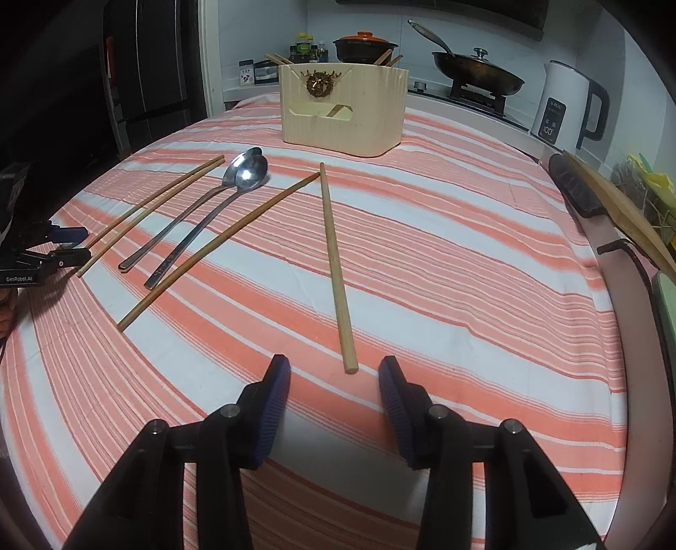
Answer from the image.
The camera is separated from point (541, 210) by 0.232 m.
How much farther the utensil holder located at (342, 111) is than point (406, 278) from the camera: 0.099 m.
The distance between the lens and point (489, 106) is 0.551 m.
Subtracting the depth of point (146, 301) from that of point (422, 110) gives 0.349 m.
Point (424, 465) is at a depth of 0.064 m.
Point (352, 390) has a depth from the camera of 0.118 m.
